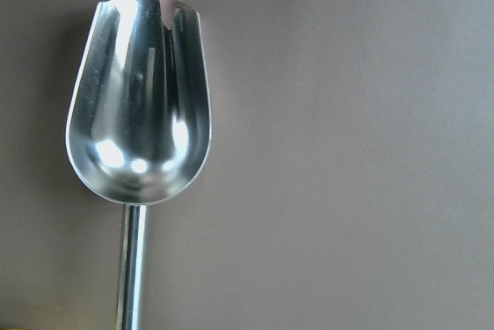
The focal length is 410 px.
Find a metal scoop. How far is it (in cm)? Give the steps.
Position in the image: (139, 123)
Endpoints: (68, 152), (195, 178)
Span in pixels = √((195 − 68)² + (178 − 152)²) = 130 px
Real span ≈ 8.7 cm
Depth = focal length × real span ÷ span in pixels = 410 × 8.7 ÷ 130 = 27.4 cm
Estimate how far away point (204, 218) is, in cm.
33.0
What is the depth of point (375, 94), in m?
0.309
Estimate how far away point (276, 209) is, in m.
0.328
